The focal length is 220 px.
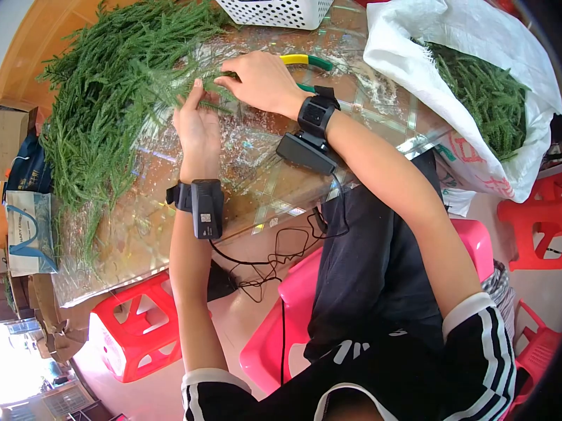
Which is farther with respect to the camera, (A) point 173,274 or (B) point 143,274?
(B) point 143,274

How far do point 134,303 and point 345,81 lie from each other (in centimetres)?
122.6

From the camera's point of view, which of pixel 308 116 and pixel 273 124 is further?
pixel 273 124

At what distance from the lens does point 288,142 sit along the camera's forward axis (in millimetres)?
248

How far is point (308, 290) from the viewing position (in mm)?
492

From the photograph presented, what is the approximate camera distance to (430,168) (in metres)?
0.299

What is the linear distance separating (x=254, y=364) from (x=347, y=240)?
276mm

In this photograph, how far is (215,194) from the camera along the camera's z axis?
229 mm

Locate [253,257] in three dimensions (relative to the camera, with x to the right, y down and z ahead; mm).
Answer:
(-103, 182, 819)

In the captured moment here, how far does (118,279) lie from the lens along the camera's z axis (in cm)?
35.6

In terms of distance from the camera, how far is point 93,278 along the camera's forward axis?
381 mm

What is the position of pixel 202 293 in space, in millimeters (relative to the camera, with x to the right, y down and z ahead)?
(-109, 119, 274)

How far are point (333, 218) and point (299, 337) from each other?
30.8 cm

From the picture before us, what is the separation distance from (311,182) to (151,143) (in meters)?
0.302

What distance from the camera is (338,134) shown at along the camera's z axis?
22.1 cm

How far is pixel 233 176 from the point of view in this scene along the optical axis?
0.976 feet

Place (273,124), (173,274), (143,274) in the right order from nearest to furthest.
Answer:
(173,274), (273,124), (143,274)

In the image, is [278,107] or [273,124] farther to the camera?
[273,124]

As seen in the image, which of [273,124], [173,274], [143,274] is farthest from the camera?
[143,274]

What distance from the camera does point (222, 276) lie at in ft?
2.629

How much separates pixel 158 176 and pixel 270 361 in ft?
1.297

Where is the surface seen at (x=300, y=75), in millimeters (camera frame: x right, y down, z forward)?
(35, -207, 283)

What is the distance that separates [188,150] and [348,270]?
1.014 feet
